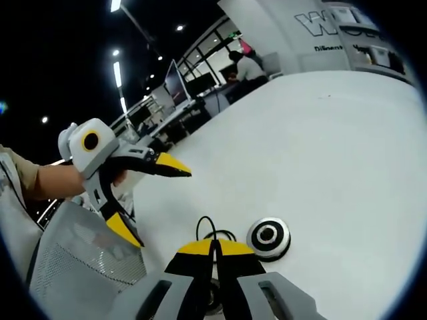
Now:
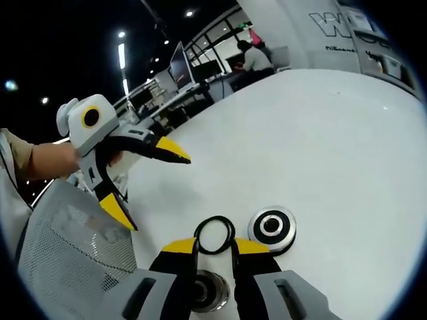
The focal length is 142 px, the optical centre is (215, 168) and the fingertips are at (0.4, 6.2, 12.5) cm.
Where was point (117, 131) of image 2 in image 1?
[118, 152]
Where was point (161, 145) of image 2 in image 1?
[162, 161]
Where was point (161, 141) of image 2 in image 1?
[161, 157]
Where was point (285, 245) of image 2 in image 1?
[279, 251]
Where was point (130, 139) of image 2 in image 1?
[131, 158]
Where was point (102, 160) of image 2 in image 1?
[106, 181]
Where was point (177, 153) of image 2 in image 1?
[177, 168]
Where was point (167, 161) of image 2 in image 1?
[168, 176]
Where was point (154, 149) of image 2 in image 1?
[155, 165]
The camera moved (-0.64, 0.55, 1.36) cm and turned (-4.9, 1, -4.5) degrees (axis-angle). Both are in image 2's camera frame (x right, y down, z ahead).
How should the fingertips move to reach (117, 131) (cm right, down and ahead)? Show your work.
In image 1: (118, 152)
Lens distortion: too large to triangulate
Estimated depth: about 16.3 cm
Right of the camera: about -14.0 cm
Down from the camera: about -5.3 cm
From the fingertips = (right, down, depth) - fingertips = (-14.0, -5.3, 16.3) - (0.4, 6.2, 12.5) = (-14.4, -11.5, 3.8) cm
Between the fingers? no
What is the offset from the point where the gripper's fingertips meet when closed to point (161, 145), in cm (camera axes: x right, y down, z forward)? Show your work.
In image 1: (162, 161)
Lens distortion: small
Without the rotation = (162, 161) rotated by (4.9, -1, 4.5) degrees = (160, 144)
Disparity in x = 160 - 161 = -1 px, too small to triangulate
Estimated depth: about 16.6 cm
Right of the camera: about -6.7 cm
Down from the camera: about -2.9 cm
From the fingertips = (right, down, depth) - fingertips = (-6.7, -2.9, 16.6) - (0.4, 6.2, 12.5) = (-7.1, -9.1, 4.1) cm
Between the fingers? no
